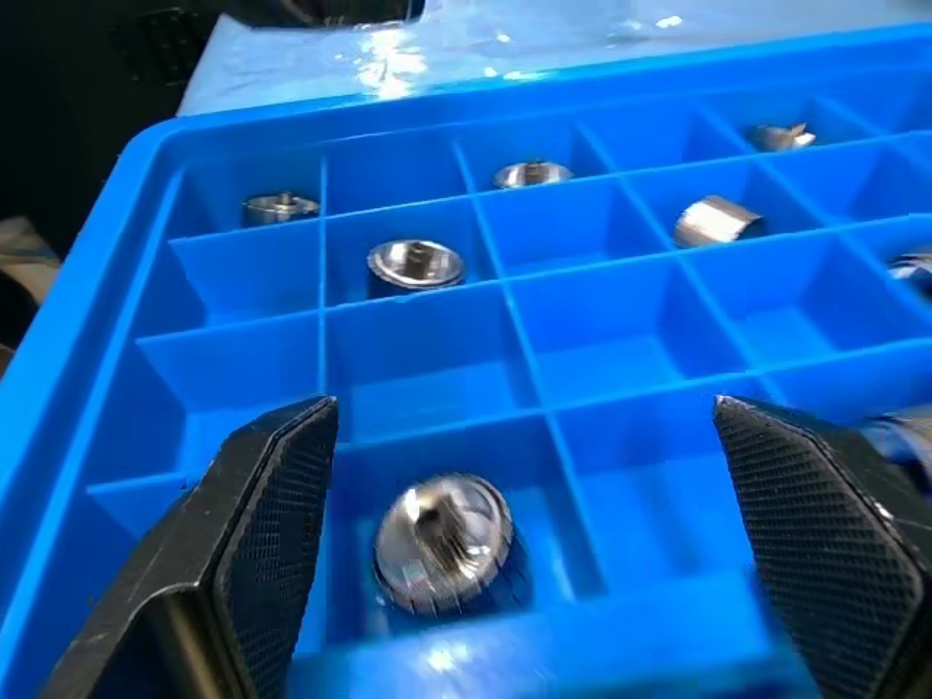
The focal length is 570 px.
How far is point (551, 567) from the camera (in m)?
0.14
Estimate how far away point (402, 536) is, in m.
0.13
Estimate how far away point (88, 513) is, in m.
0.12
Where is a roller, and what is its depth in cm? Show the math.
Location: (440, 540)
Edges: (376, 573), (508, 512)
Size in pixels = √((508 − 376)² + (573 − 512)²) = 145 px
Real size ≈ 3.3 cm
Distance from the camera = focal length × real size ÷ size in pixels = 570 × 3.3 ÷ 145 = 13.0 cm
